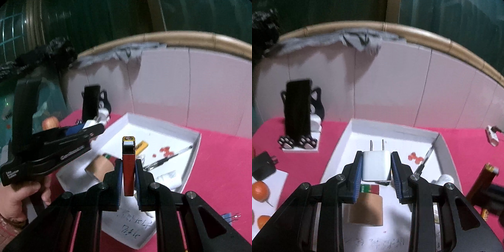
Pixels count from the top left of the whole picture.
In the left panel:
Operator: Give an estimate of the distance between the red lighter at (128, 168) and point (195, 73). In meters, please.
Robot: A string stretched from the red lighter at (128, 168) to point (195, 73) would measure 0.319 m.
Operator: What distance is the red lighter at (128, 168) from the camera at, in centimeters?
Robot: The range from the camera to the red lighter at (128, 168) is 9.9 cm.
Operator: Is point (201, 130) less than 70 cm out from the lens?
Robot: yes
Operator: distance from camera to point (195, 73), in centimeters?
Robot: The distance between the lens and point (195, 73) is 27.2 cm.
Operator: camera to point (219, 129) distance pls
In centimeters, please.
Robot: From where the picture was taken, point (219, 129) is about 30.9 cm away.
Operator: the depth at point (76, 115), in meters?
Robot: Measured from the camera, point (76, 115) is 0.570 m away.
